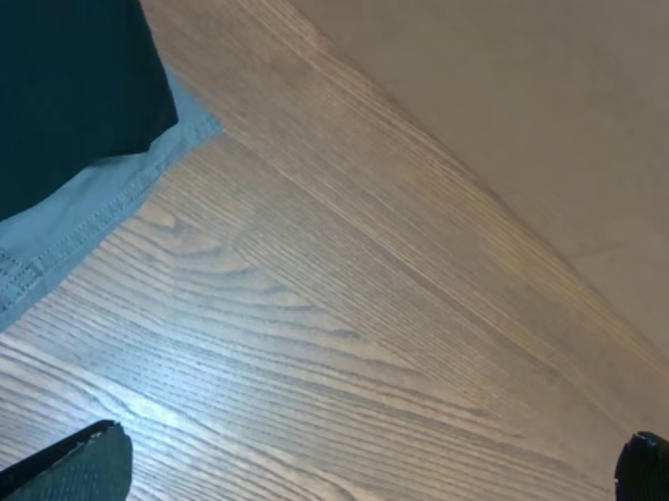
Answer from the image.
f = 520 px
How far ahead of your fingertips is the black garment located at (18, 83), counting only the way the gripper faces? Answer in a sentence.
Along where the gripper points, the separation between its tips and the black garment located at (18, 83) is 15.2 cm.
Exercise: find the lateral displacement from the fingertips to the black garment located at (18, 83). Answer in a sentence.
I need to move sideways to line up with the black garment located at (18, 83), and the move is 14.8 cm left.
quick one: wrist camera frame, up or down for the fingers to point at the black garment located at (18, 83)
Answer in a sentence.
In image space, the end effector points at the black garment located at (18, 83) after moving up.
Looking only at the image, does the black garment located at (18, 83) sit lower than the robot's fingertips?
No.
